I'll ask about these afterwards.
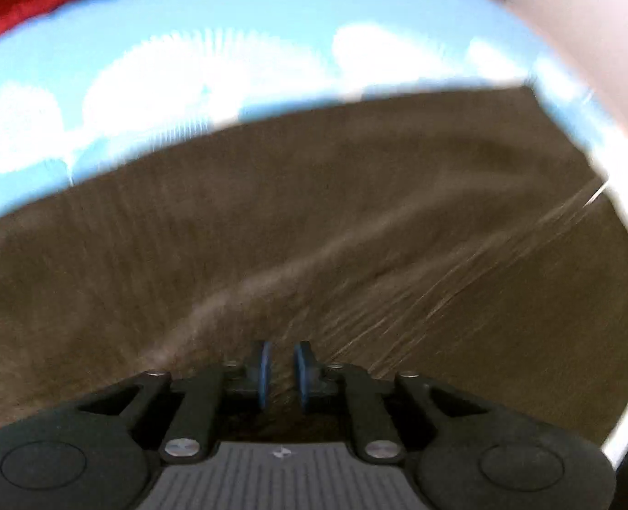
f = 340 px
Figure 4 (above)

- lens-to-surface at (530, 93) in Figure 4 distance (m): 0.504
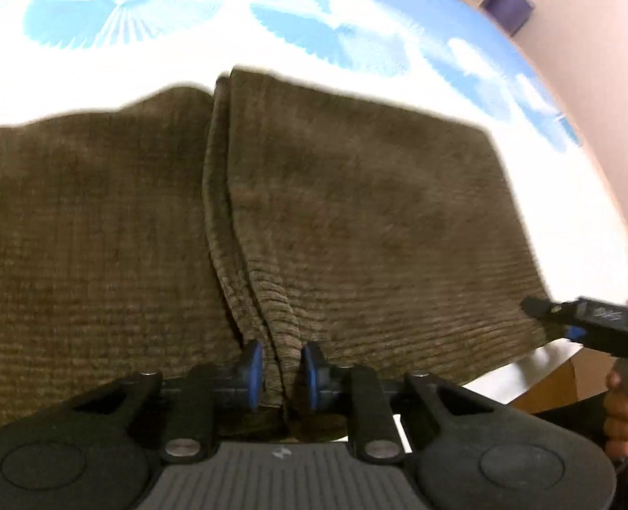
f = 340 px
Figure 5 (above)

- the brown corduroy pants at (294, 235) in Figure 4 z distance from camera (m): 0.241
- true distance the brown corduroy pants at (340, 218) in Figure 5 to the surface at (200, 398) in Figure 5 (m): 0.147
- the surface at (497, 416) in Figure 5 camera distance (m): 0.066
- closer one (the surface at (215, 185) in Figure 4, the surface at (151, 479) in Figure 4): surface at (151, 479) in Figure 4
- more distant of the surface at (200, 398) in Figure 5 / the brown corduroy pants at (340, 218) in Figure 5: brown corduroy pants at (340, 218) in Figure 5
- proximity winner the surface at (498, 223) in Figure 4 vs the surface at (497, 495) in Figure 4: surface at (497, 495) in Figure 4
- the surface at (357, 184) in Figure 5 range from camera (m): 0.218
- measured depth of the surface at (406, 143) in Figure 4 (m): 0.317
